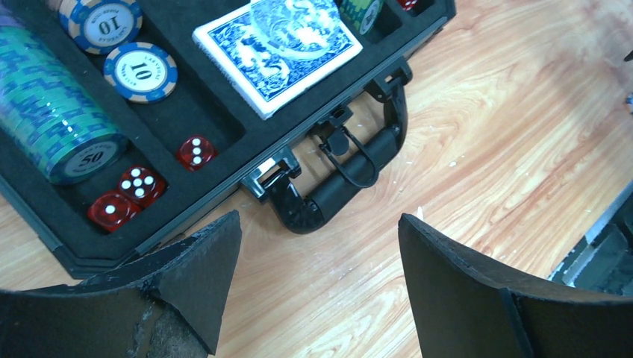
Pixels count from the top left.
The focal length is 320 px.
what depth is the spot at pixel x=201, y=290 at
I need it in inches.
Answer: 3.9 inches.
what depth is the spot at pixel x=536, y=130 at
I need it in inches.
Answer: 13.6 inches.
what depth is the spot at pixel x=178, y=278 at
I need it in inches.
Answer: 3.2 inches.
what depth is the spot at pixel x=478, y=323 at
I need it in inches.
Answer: 3.0 inches.
